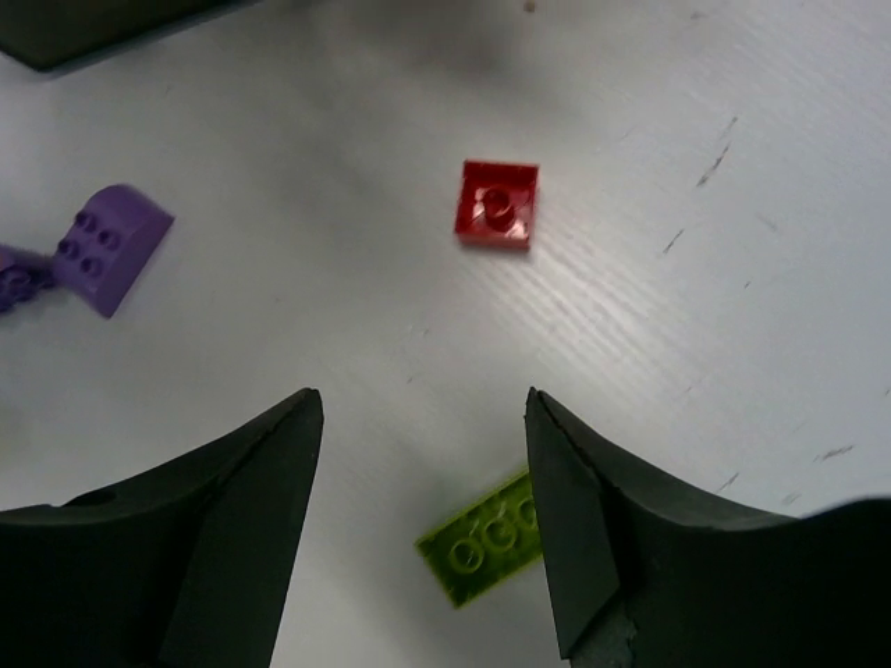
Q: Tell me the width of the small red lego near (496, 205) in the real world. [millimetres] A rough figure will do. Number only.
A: 32
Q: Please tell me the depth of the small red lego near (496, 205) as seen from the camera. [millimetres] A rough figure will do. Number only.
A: 229
